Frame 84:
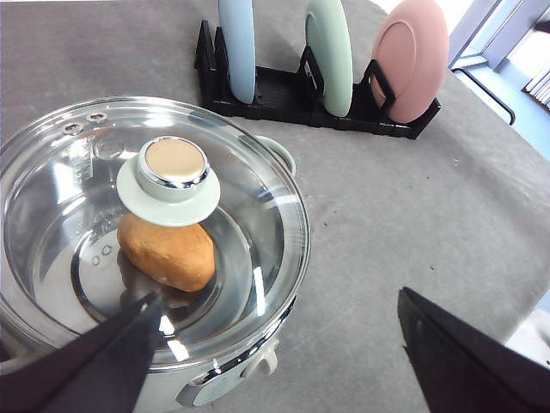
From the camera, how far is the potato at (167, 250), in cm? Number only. 32.1
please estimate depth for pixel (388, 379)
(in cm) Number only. 43.7
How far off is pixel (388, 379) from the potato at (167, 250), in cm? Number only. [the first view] 28.7
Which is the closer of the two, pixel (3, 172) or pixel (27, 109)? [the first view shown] pixel (3, 172)
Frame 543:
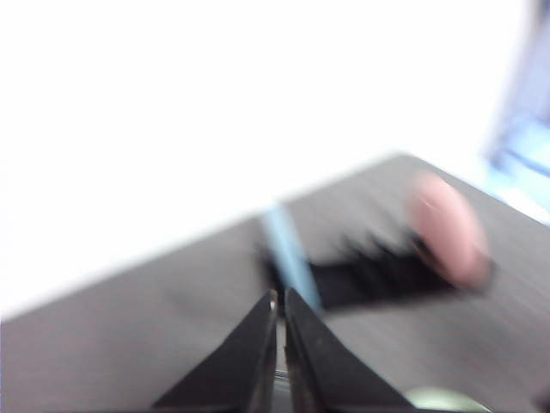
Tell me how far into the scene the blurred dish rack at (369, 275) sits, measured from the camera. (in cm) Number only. 75.5
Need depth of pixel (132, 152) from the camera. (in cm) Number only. 69.3
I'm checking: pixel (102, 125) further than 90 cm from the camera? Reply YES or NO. NO
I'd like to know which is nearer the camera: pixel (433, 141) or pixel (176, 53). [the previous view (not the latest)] pixel (176, 53)
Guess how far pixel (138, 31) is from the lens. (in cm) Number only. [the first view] 66.7
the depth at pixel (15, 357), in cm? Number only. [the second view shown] 62.9
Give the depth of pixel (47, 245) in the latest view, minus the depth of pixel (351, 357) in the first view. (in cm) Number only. 24.3
